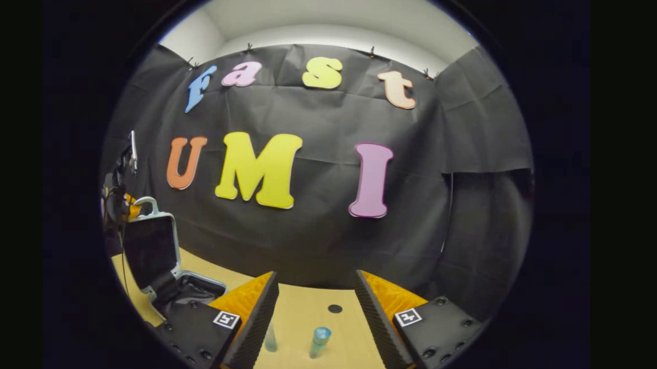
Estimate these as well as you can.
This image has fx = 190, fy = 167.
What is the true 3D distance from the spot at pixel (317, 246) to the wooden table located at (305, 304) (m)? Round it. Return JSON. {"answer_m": 0.27}
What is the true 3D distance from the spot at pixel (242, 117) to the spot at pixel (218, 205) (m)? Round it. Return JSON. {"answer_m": 0.49}
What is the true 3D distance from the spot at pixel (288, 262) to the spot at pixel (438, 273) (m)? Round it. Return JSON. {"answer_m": 0.77}
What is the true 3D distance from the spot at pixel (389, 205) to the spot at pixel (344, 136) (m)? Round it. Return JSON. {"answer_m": 0.37}
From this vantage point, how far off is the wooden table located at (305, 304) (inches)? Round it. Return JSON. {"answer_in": 22}
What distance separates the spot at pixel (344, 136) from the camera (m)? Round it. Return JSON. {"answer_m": 0.77}
